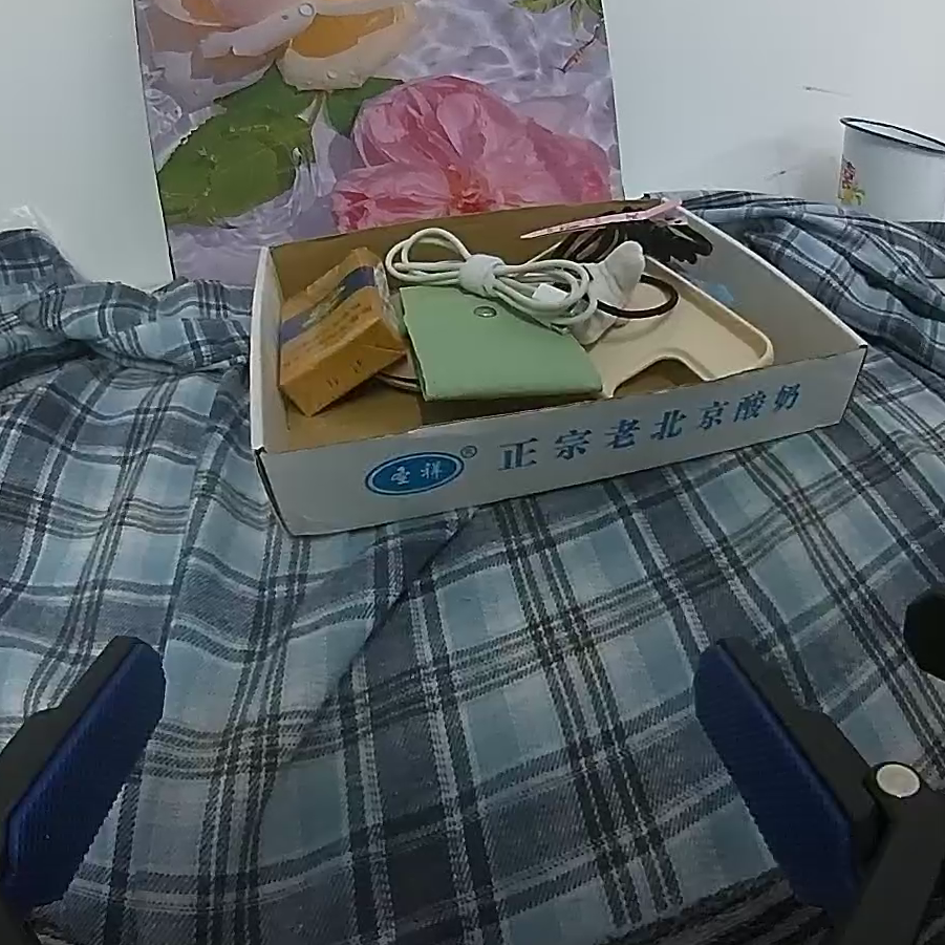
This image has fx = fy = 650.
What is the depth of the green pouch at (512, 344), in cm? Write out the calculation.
Actual size ≈ 6.9 cm
Endpoints: (410, 344), (579, 344)
Size in the image = 579 − 410 = 169 px
Depth = focal length × actual size / size in the image = 650 × 6.9 / 169 = 26.5 cm
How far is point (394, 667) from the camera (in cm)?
17.6
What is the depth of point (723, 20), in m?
0.388
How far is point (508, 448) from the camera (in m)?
0.203
